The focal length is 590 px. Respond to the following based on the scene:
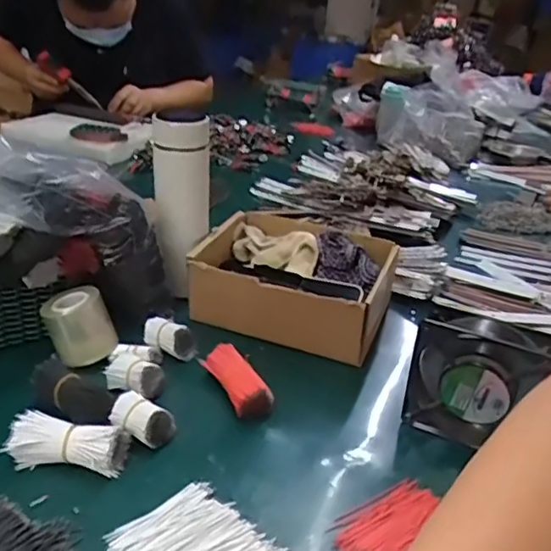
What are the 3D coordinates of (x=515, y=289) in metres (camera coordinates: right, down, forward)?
(0.310, 0.018, 0.763)

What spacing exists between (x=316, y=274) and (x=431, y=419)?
244 millimetres

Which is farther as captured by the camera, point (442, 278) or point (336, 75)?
point (336, 75)

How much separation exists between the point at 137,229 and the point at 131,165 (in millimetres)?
613

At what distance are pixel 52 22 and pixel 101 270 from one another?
3.486 ft

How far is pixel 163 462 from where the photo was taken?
0.514 m

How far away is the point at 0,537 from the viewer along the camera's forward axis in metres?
0.423

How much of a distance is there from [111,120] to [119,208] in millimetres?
859

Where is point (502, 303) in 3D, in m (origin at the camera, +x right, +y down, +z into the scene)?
(0.292, 0.037, 0.760)

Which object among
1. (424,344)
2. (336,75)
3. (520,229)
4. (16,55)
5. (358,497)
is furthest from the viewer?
(336,75)

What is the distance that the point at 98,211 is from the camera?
2.007 feet

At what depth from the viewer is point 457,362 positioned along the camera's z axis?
1.719 feet

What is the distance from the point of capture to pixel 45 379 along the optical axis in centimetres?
55.3

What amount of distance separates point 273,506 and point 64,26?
133.6cm

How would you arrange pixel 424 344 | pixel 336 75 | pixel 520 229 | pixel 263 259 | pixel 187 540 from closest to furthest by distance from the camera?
1. pixel 187 540
2. pixel 424 344
3. pixel 263 259
4. pixel 520 229
5. pixel 336 75

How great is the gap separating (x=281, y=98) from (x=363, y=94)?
0.271 metres

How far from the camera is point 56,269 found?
60.8 centimetres

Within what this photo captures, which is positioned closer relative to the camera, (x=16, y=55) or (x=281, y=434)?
(x=281, y=434)

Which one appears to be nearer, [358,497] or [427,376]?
[358,497]

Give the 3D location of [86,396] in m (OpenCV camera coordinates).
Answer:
(-0.174, 0.111, 0.543)

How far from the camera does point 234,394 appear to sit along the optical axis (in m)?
0.576

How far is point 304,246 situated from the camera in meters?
0.744

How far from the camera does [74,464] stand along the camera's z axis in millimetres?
496
